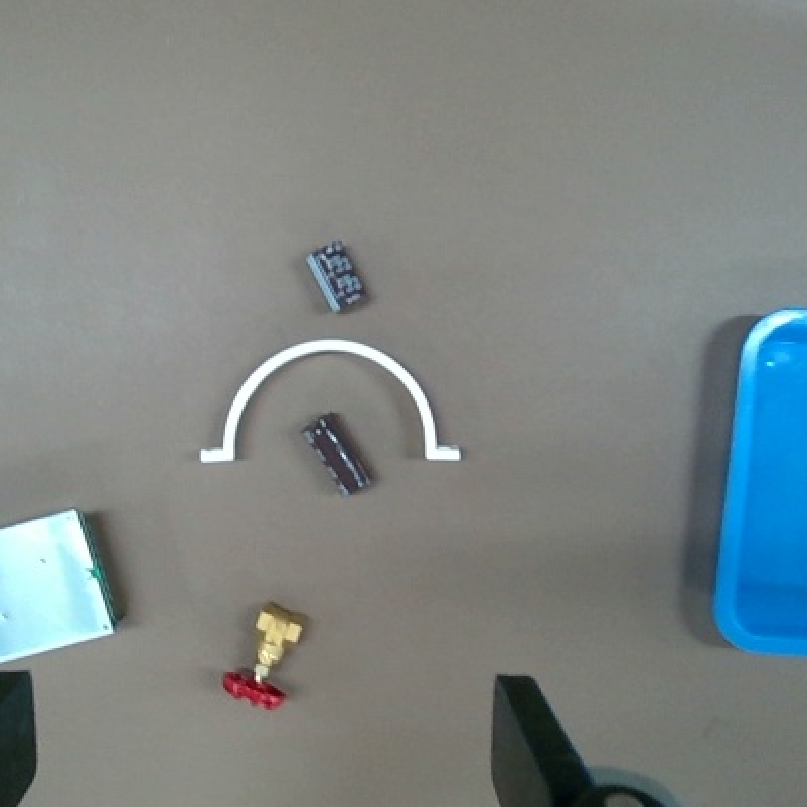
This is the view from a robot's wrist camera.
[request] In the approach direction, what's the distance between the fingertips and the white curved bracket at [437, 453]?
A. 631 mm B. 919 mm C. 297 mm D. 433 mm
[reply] D
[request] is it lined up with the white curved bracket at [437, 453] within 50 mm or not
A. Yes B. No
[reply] B
